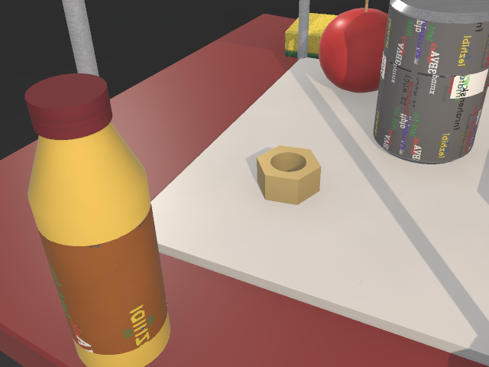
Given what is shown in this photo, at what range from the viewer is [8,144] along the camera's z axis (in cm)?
222.2

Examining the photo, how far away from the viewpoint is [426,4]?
1.134 feet

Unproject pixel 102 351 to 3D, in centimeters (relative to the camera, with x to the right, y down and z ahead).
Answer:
(-6.6, 7.9, 25.4)

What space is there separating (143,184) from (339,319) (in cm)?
13.3

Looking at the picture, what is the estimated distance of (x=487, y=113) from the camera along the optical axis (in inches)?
17.89

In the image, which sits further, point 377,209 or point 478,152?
point 478,152

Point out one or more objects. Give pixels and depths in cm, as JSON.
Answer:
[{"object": "bottle", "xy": [96, 224], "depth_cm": 21.2}]

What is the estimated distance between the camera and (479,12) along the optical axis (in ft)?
1.09

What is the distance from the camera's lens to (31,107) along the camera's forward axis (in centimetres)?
19.5

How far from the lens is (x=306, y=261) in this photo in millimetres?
315

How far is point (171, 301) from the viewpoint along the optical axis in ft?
0.99

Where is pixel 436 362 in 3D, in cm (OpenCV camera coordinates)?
(9.4, 8.7, 26.5)

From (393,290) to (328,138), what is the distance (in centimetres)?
16.4

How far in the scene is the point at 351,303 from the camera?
11.32 inches

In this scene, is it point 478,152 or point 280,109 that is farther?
point 280,109

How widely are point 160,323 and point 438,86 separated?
232 millimetres

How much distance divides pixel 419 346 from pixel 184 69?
15.08 inches

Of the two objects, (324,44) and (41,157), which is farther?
(324,44)
